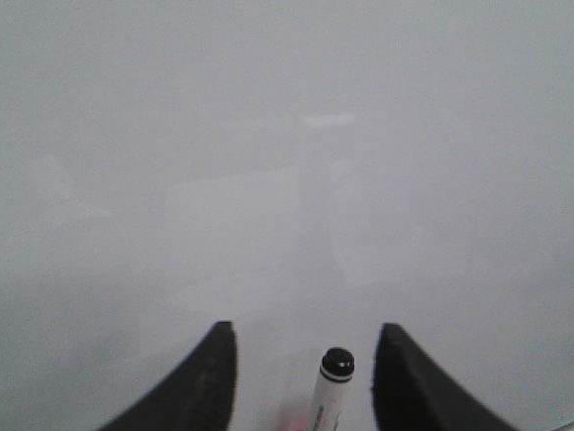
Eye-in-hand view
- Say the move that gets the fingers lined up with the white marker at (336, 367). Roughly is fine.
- Correction is 1cm right and 6cm down.
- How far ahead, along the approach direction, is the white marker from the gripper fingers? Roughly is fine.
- Estimated 7cm.
